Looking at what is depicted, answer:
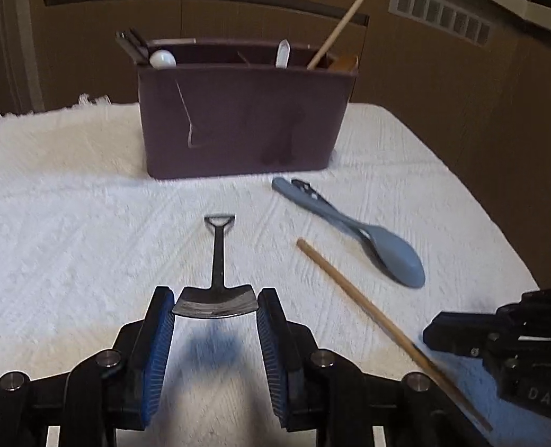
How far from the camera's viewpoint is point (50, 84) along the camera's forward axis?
78.6 centimetres

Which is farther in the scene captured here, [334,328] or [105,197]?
[105,197]

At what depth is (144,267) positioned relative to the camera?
204 millimetres

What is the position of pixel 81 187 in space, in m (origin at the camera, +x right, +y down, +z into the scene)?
(-0.166, -0.031, 0.245)

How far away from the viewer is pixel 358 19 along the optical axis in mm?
631

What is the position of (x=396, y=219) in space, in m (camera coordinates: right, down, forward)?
(0.113, -0.003, 0.291)

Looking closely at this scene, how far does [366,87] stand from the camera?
0.740 meters

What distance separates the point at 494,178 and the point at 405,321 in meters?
0.743

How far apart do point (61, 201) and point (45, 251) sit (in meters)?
0.056

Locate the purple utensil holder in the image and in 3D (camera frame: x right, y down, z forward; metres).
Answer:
[245, 117], at (-0.022, -0.085, 0.253)

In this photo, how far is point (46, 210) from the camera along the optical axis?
8.57 inches

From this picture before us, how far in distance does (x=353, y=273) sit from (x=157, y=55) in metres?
0.221

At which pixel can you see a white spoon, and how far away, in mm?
(163, 57), 214 mm

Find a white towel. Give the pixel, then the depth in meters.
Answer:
(33,250), 0.189 meters

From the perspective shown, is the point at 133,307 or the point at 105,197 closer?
the point at 133,307

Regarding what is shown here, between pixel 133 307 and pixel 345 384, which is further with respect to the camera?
pixel 133 307

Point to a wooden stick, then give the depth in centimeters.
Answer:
[340,27], 29.3 centimeters

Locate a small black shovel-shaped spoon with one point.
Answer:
(219, 255)

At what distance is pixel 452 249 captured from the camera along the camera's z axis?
0.278 metres

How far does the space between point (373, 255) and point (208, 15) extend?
0.689 m

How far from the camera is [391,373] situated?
0.597ft

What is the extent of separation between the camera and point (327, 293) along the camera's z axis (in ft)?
0.718
